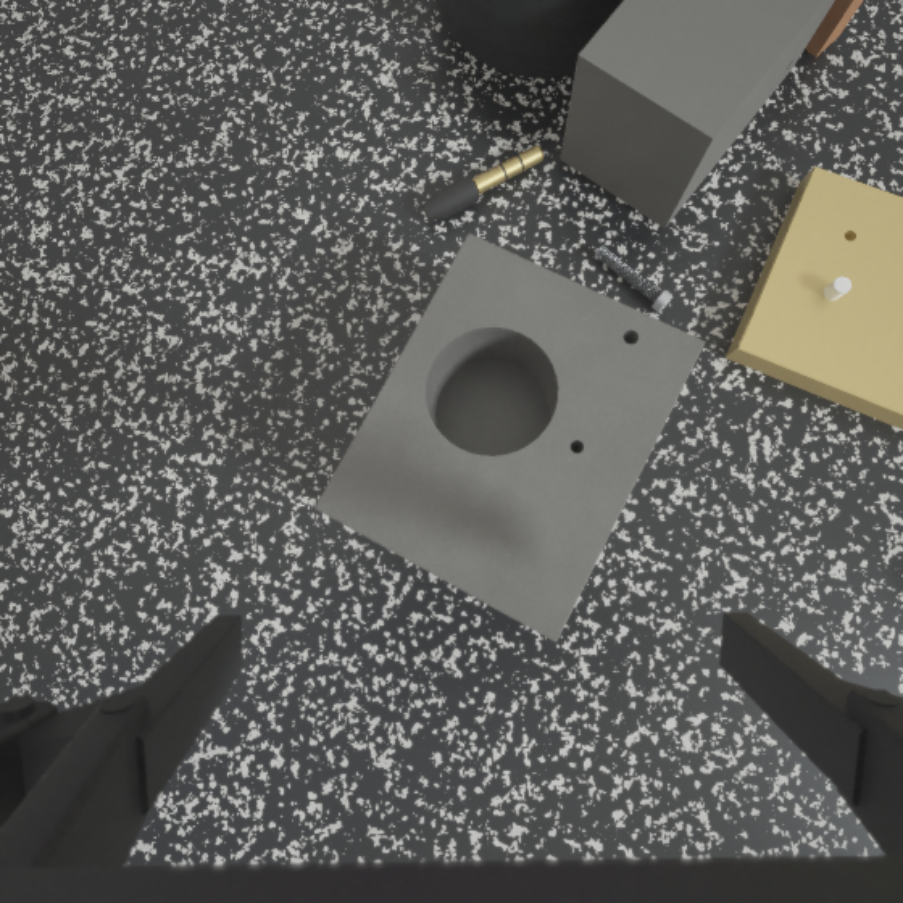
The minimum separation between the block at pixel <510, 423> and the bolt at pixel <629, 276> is 0.021 meters.
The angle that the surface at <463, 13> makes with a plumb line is 2°.
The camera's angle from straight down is 10°.
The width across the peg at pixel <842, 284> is 0.006 meters.
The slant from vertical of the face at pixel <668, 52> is 90°.
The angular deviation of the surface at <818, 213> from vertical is 90°.
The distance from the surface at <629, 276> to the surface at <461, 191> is 0.072 meters.
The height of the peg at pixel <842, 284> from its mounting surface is 0.007 meters.
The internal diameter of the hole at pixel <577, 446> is 0.004 meters.
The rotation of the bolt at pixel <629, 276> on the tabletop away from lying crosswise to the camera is 43°.
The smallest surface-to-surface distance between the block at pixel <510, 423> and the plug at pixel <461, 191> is 0.030 meters.
